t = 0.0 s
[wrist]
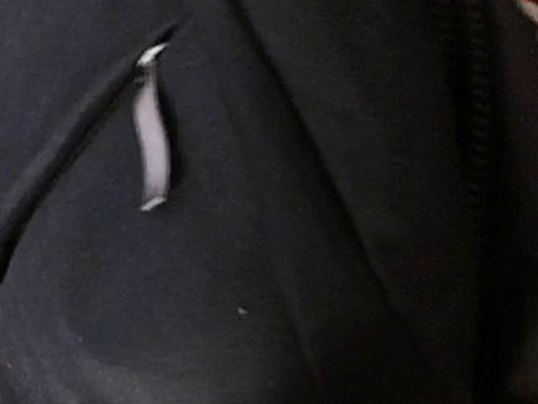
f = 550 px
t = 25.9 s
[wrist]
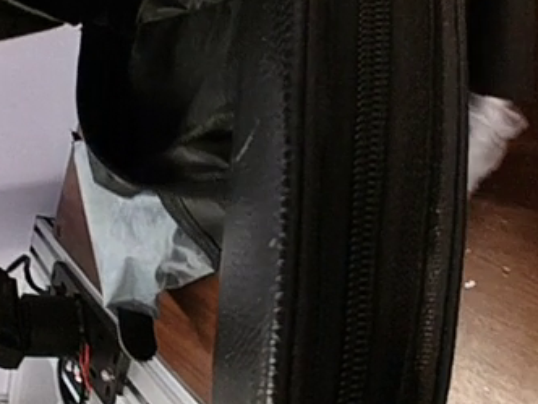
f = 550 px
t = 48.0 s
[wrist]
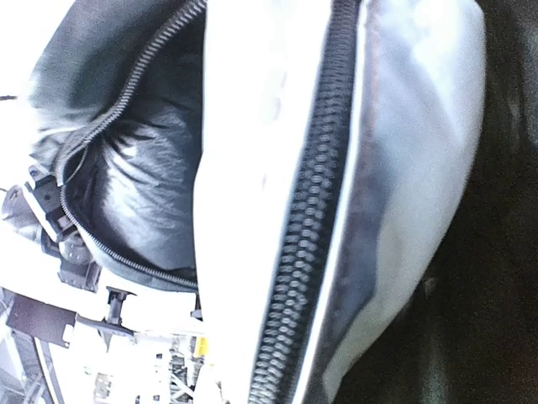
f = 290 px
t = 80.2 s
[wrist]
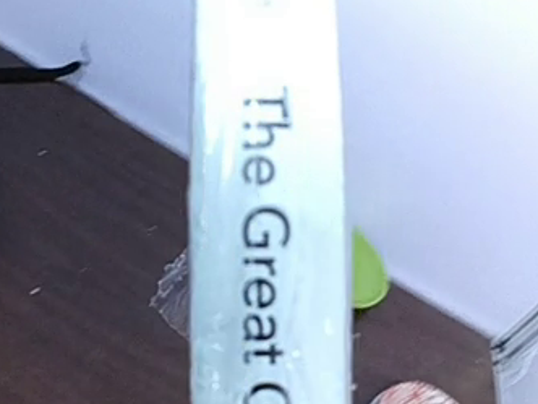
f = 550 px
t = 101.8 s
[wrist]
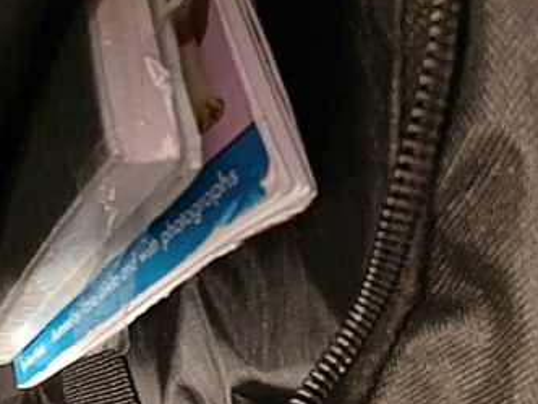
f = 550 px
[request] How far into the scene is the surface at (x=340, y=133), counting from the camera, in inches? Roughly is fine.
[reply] 4
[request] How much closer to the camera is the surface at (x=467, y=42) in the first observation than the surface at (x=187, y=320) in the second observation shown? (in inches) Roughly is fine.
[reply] 12
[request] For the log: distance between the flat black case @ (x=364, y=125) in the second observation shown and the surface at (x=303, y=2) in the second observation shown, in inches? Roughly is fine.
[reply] 1
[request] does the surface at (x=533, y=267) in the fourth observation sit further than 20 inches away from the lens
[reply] yes
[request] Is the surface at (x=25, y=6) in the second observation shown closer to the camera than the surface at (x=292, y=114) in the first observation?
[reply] no
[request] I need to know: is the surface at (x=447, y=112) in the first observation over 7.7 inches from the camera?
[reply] no
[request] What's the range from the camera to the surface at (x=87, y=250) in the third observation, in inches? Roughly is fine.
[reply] 10
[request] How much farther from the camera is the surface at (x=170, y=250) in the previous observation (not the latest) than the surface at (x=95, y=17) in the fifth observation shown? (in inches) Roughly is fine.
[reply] 18
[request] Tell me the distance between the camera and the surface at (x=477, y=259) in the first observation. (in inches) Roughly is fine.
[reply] 4
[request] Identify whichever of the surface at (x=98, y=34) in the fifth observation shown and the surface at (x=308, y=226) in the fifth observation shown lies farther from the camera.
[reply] surface at (x=308, y=226) in the fifth observation shown
